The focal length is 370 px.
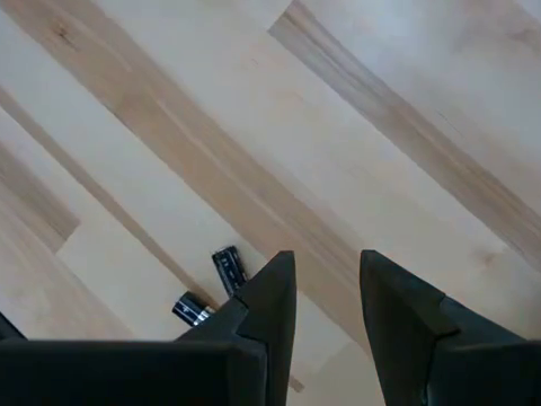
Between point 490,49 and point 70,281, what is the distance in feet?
0.868

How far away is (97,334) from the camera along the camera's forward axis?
8.86 inches

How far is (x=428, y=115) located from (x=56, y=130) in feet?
0.686

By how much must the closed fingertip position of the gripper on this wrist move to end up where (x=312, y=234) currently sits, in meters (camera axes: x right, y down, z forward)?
(0.006, -0.003, 0.088)

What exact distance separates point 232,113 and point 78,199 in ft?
0.347

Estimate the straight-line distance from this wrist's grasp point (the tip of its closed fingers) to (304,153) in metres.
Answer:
0.098

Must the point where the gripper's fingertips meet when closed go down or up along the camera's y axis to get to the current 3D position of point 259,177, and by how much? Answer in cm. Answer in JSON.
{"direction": "up", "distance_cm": 3.3}

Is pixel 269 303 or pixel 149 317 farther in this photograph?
pixel 149 317

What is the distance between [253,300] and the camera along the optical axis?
0.243ft

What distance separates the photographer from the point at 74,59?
21.7 centimetres

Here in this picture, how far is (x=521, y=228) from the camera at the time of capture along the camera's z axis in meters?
0.176

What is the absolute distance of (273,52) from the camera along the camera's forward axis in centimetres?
19.5

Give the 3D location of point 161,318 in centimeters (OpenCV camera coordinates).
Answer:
(-6.3, 6.7, 21.6)

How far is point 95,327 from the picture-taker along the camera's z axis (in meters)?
0.225

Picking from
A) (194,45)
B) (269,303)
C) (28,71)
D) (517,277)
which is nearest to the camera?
(269,303)

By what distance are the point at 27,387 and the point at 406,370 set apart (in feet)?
0.201

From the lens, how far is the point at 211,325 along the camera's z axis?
2.57 inches

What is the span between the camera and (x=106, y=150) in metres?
0.217

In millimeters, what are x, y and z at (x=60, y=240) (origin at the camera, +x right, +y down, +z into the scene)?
(-126, 23, 226)

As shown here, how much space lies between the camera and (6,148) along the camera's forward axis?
22.9cm

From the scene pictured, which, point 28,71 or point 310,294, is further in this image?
point 28,71

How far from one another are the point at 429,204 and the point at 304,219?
65mm

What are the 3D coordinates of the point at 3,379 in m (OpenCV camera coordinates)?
(-0.027, 0.018, 0.038)

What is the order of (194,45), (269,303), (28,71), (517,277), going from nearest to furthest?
(269,303)
(517,277)
(194,45)
(28,71)

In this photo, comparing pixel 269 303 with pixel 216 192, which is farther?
pixel 216 192

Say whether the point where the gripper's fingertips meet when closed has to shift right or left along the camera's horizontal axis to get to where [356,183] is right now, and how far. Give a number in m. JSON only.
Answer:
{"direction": "right", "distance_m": 0.029}

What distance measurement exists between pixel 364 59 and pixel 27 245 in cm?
22.4
